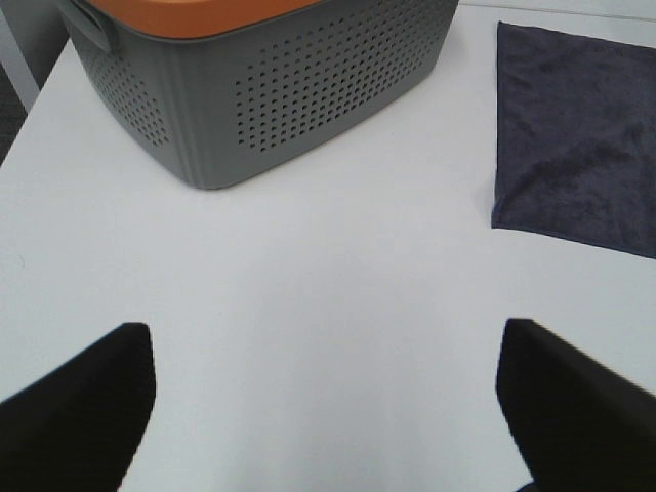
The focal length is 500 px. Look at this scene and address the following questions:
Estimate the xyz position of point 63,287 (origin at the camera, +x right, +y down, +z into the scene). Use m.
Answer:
(-0.200, 0.049, 0.388)

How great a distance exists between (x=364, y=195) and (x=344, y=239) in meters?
0.054

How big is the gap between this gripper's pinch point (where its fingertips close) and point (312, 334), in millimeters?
266

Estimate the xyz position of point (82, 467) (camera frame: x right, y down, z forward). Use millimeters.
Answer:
(-42, 42, 88)

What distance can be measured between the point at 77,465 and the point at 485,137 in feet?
1.650

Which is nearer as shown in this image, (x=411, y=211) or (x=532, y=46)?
(x=411, y=211)

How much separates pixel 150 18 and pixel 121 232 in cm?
19.1

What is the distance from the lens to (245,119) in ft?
1.291

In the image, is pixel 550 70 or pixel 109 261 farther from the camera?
pixel 550 70

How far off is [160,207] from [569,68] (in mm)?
495

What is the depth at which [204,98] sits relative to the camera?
0.356 metres

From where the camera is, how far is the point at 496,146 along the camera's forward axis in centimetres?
52.0

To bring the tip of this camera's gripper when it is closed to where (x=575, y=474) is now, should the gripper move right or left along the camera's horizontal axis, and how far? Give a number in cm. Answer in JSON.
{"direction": "right", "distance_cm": 4.4}

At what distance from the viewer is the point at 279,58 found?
0.366m

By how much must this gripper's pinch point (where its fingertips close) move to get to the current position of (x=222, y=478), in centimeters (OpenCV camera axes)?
(-6.4, 12.8, 19.9)

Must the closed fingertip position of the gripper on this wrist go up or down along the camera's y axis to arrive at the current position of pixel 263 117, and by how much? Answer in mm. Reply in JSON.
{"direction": "up", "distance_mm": 117}

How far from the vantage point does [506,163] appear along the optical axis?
50.3 centimetres

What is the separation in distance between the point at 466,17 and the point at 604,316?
1.381ft

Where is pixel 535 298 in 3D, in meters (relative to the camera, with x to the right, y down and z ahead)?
(0.171, 0.061, 0.416)

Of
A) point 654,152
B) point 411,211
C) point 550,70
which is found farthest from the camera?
point 550,70

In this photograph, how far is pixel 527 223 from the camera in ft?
1.512

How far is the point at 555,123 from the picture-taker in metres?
0.545

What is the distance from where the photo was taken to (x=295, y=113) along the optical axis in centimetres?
42.7

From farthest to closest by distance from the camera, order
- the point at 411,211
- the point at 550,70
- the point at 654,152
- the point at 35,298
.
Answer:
the point at 550,70 > the point at 654,152 > the point at 411,211 > the point at 35,298

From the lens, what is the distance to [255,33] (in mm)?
335

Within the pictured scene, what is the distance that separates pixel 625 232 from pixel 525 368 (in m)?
0.425

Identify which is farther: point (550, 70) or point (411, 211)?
point (550, 70)
